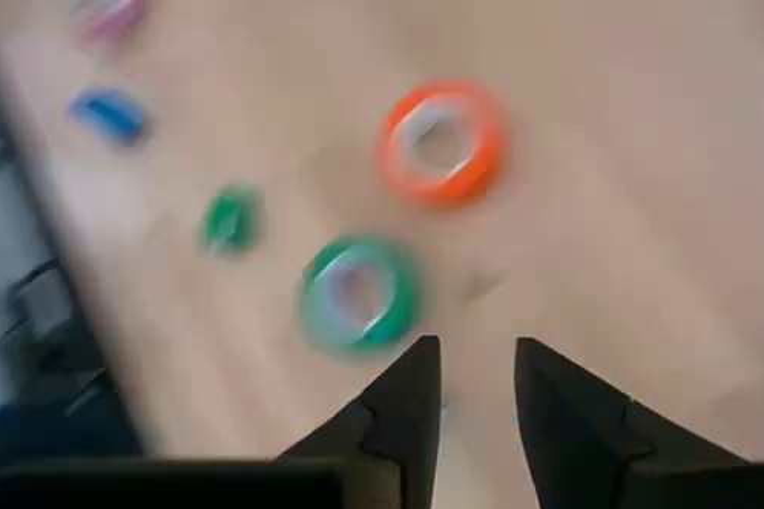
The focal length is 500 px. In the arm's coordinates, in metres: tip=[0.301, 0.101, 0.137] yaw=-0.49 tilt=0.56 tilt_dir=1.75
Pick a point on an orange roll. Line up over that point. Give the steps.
Orange roll: pixel (441, 141)
Spot straight below the gripper: (565, 330)
Gap right in the picture ≈ -0.066 m
Gap up in the picture ≈ 0.104 m
Picture right, in the arm's axes = (cos(yaw), sin(yaw)) = (cos(-0.49), sin(-0.49)) = (0.882, -0.471)
Picture up, in the arm's axes = (-sin(yaw), cos(yaw)) = (0.471, 0.882)
Move = gap right × picture right + gap up × picture up = -0.066 × (0.882, -0.471) + 0.104 × (0.471, 0.882) = (-0.009, 0.123) m
Target = tip + move = (0.301, 0.101) + (-0.009, 0.123) = (0.292, 0.224) m
Distance to move = √((-0.009)² + 0.123²) = 0.123 m
Lined up already (within 0.02 m)? 0.123 ≥ 0.02, so no
